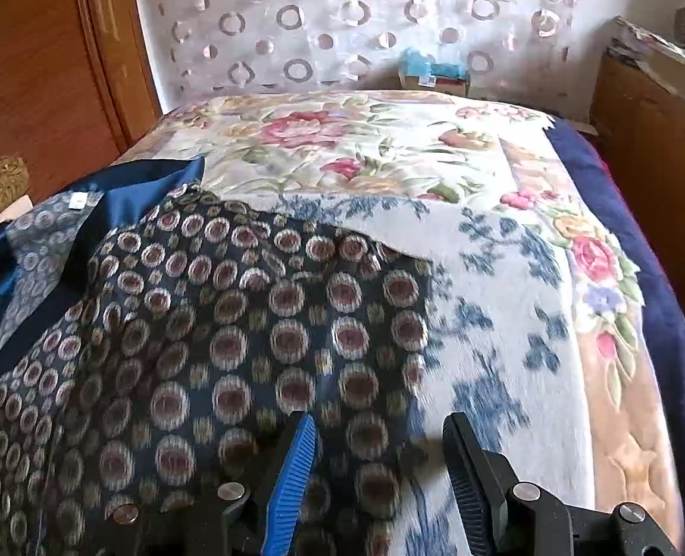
Question: Which is the closer of the two, the spot at [446, 541] or the spot at [352, 267]?
Answer: the spot at [446, 541]

Question: what is distance between the spot at [427, 118] and the spot at [352, 267]
No need to be exact.
Answer: around 98 cm

Question: Give the 3D distance separating the spot at [159, 231] and the spot at [402, 266]. No need to be exact.
Answer: around 13 cm

Question: What is the distance between the camera and the spot at [159, 231]? No need to be exact.
Answer: around 19 cm

Question: Would you say the spot at [163, 320] lies more than 33 cm from where the camera is?
Answer: no

Question: By what amount is the spot at [427, 118] deeper than the spot at [402, 266]? No need to be exact.
Answer: around 84 cm

Question: What is the distance between the camera and the spot at [373, 215]? No need to be exact.
Answer: around 21 cm

